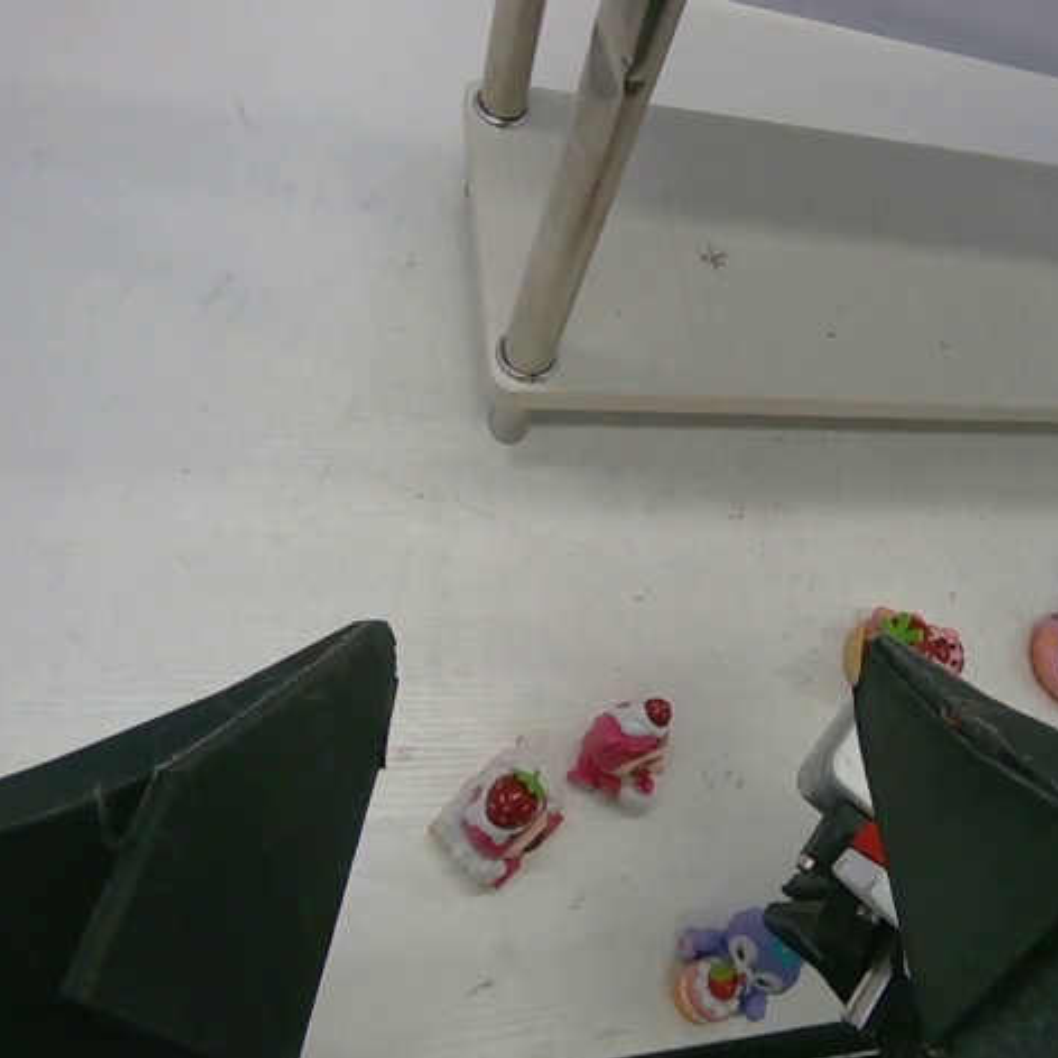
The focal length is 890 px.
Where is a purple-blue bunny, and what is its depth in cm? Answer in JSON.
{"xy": [769, 969], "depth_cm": 37.2}
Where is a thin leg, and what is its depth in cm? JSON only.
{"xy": [615, 61], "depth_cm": 26.8}
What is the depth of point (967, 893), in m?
0.097
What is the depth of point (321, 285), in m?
0.479
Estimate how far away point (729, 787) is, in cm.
44.4
